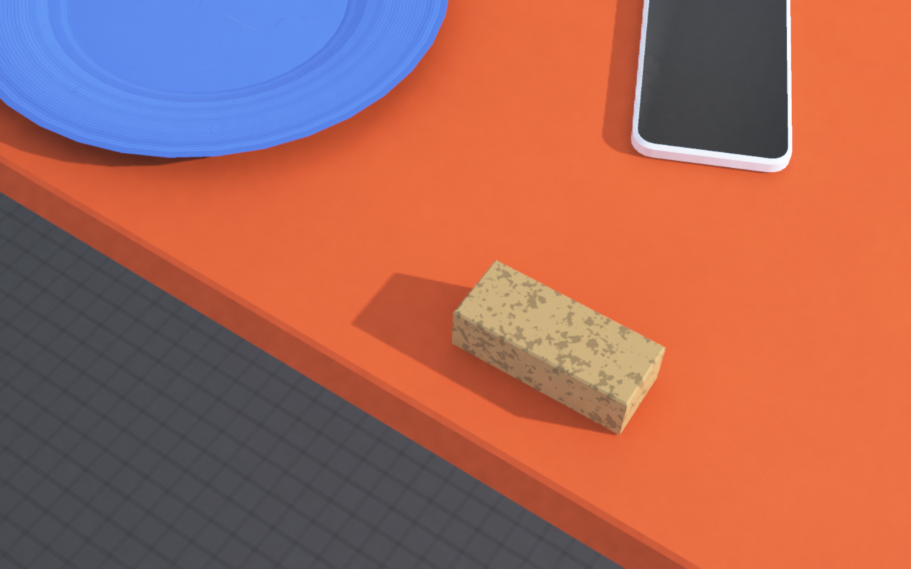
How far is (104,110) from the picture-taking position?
547 mm

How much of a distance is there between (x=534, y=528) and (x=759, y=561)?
3.367 ft

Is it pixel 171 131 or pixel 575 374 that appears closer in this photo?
pixel 575 374

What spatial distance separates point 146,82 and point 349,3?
10.5 centimetres

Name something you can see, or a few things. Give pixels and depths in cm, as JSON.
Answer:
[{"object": "box", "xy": [557, 346], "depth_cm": 46.6}]

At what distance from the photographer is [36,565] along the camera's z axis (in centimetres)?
140.7

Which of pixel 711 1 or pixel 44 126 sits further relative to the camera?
pixel 711 1

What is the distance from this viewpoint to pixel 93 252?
167.4 centimetres

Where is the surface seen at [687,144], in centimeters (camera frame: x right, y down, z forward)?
(10.1, -6.1, 54.8)

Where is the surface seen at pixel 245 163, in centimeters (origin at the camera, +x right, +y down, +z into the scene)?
(-9.1, -5.2, 54.6)

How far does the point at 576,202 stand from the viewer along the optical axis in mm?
538

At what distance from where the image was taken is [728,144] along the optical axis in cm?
54.9

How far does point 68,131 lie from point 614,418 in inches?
10.30

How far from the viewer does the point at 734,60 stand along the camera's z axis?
58.1cm

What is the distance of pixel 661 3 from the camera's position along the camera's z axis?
60.4cm

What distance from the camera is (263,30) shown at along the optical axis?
0.591 meters

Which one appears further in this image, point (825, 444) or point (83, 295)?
point (83, 295)

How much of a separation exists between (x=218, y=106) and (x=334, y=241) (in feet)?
0.287
